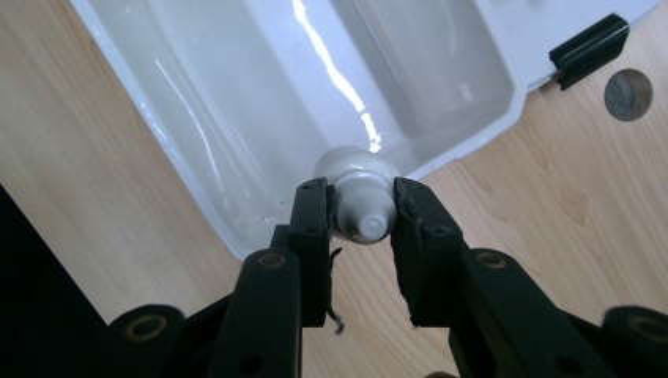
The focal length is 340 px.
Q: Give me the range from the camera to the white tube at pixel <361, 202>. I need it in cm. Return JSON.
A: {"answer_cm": 10.1}
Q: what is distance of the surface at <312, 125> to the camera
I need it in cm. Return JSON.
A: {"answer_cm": 29.5}
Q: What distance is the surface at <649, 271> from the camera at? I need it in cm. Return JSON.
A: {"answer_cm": 33.4}
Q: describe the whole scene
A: Two black gripper fingers come up from the bottom of the view, with a white item with a ridged cap between their tips. Behind it is a shiny, empty-looking white tray on a light wood-grain surface. A black clip is on a white edge at the upper right, near a round hole in the surface, and the lower left corner is dark.
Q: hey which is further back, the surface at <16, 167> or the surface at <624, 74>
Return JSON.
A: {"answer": "surface at <624, 74>"}
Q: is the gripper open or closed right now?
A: It's partly open, with its jaws on either side of a small white capped item.
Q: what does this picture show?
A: A black two-jaw gripper has a small white item with a ridged cap between its fingers, at the edge of a white tray on a wood-look surface.
